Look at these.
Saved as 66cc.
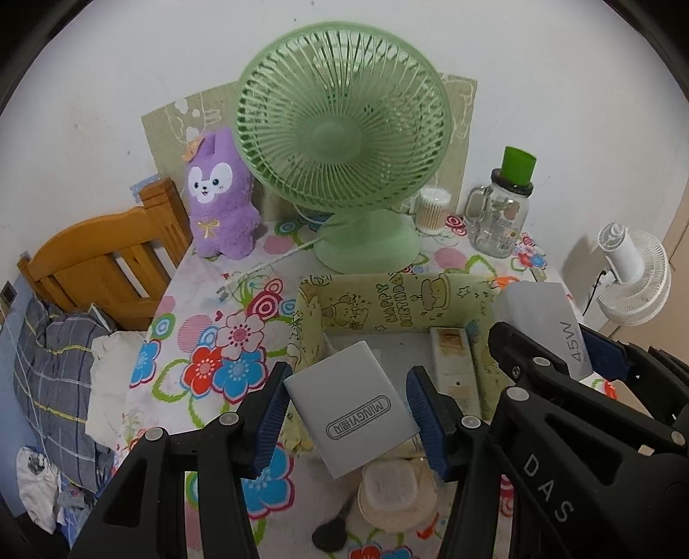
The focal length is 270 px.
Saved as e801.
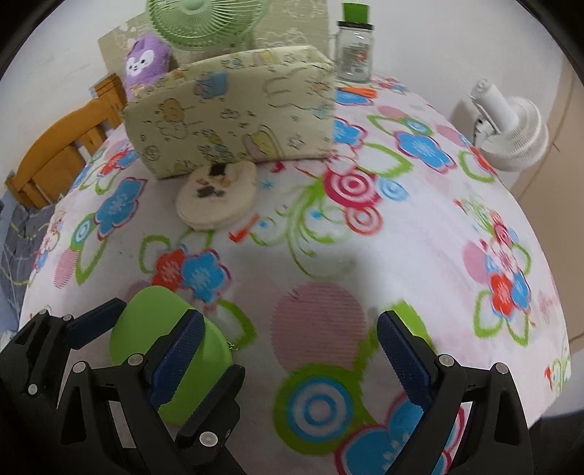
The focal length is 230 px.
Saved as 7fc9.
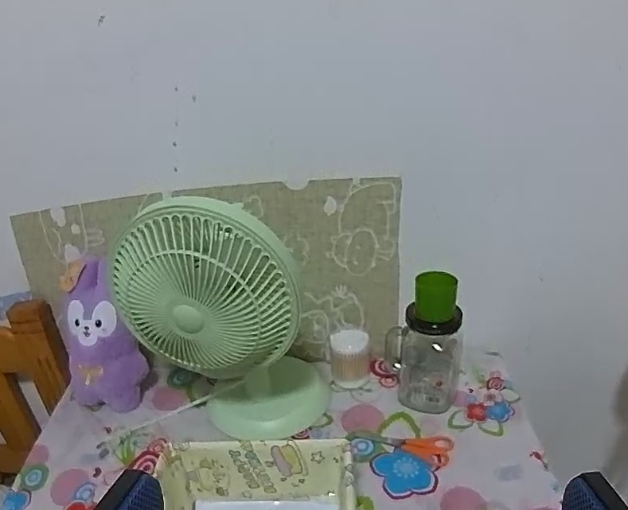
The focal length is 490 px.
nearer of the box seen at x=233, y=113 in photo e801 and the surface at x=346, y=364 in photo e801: surface at x=346, y=364 in photo e801
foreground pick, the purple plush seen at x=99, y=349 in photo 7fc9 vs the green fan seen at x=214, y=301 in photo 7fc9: green fan
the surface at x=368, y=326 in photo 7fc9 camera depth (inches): 29.4
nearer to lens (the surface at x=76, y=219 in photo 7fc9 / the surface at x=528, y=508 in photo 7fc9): surface at x=528, y=508 in photo 7fc9
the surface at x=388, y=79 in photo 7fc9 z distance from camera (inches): 23.7
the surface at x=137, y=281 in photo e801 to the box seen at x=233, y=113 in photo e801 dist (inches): 6.3
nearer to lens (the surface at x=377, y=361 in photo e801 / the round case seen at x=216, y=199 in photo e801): surface at x=377, y=361 in photo e801
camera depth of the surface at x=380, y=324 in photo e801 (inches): 4.3
